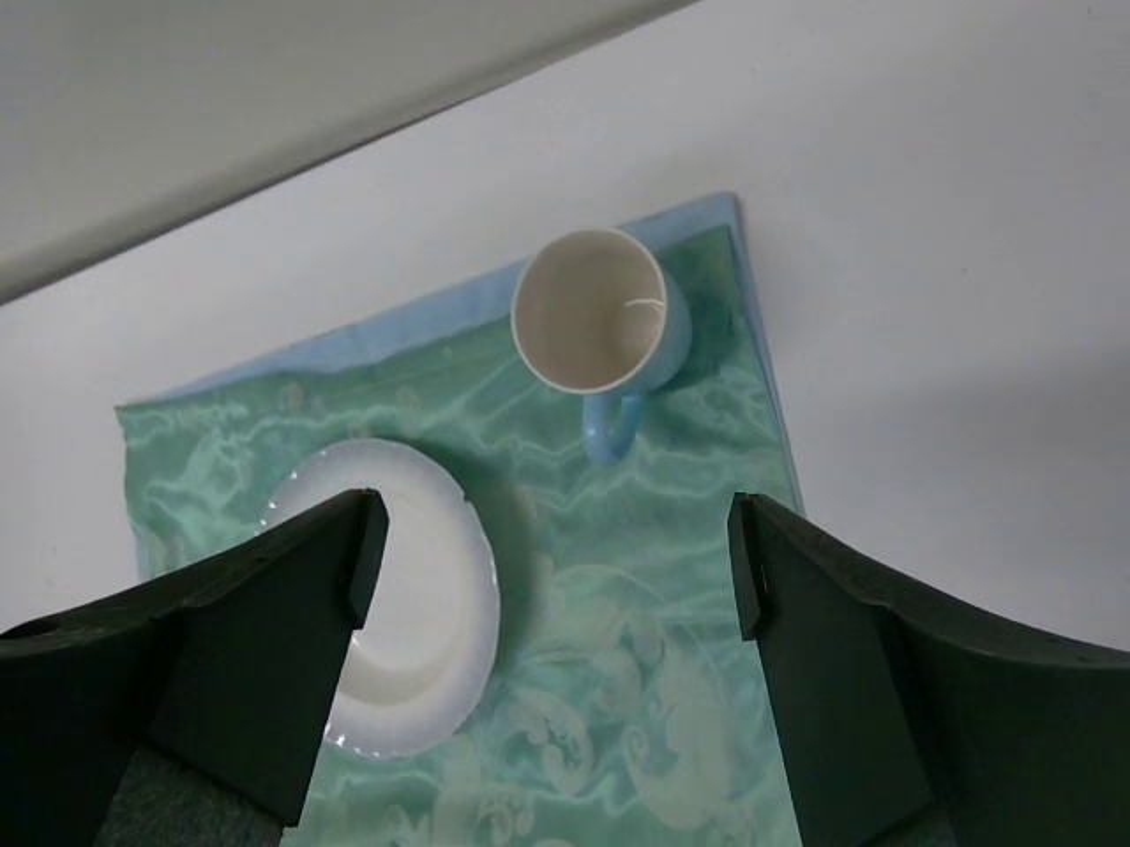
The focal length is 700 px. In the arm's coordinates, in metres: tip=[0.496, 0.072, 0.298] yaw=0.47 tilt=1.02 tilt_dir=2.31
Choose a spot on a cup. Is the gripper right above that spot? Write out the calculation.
Cup: pixel (597, 316)
Going straight down, the gripper lands at: (759, 491)
Error right in the image: about -0.088 m
Error up in the image: about 0.103 m
Image right, in the arm's axes = (cos(yaw), sin(yaw)) = (cos(0.47), sin(0.47)) = (0.892, 0.453)
Image up, in the arm's axes = (-sin(yaw), cos(yaw)) = (-0.453, 0.892)
Move = error right * image right + error up * image up = -0.088 * (0.892, 0.453) + 0.103 * (-0.453, 0.892) = (-0.125, 0.052) m
Target = tip + move = (0.496, 0.072) + (-0.125, 0.052) = (0.371, 0.124) m
Distance to move = sqrt((-0.125)^2 + 0.052^2) = 0.135 m
Lined up (within 0.02 m)? 0.135 >= 0.02, so no
